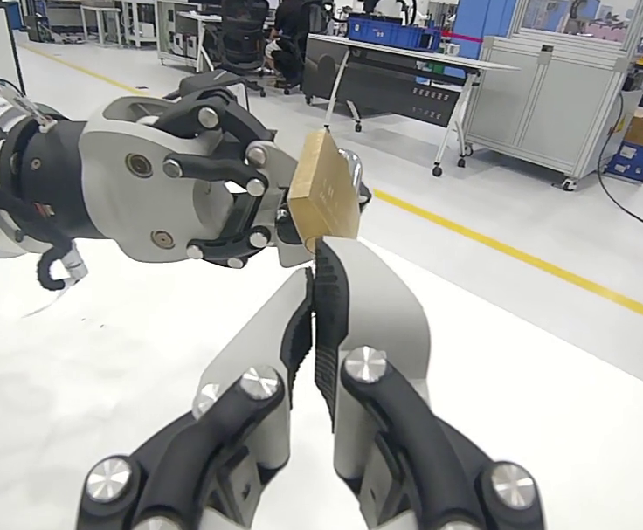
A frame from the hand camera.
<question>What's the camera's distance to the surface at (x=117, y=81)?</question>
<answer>4389 mm</answer>
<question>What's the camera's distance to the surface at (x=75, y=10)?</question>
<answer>5497 mm</answer>
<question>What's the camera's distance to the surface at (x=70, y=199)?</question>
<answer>205 mm</answer>
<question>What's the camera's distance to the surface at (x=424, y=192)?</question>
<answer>2762 mm</answer>
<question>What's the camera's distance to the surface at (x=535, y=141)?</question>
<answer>3081 mm</answer>
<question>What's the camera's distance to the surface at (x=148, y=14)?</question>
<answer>5783 mm</answer>
